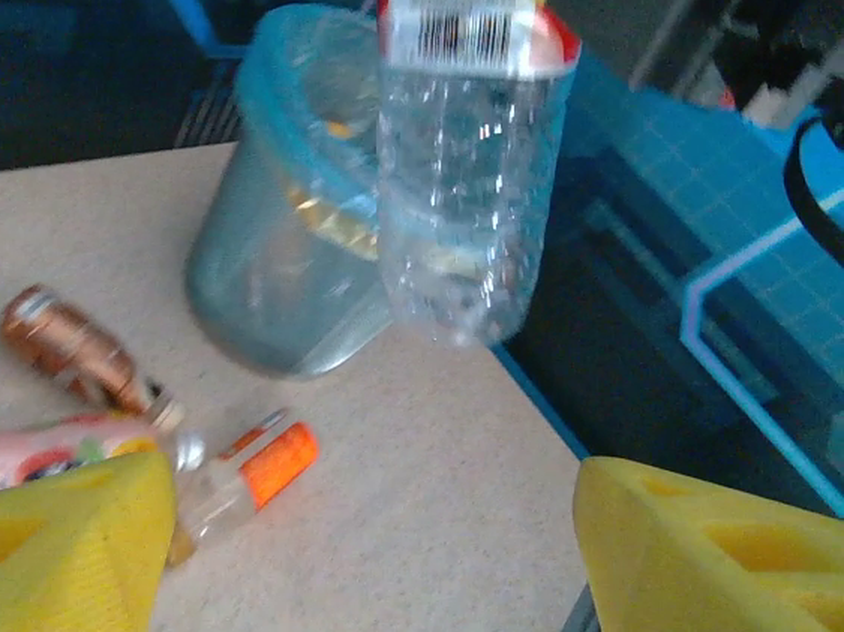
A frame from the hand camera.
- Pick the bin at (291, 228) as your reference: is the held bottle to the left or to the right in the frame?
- right
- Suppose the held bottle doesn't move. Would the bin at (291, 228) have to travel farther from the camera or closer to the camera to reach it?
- closer
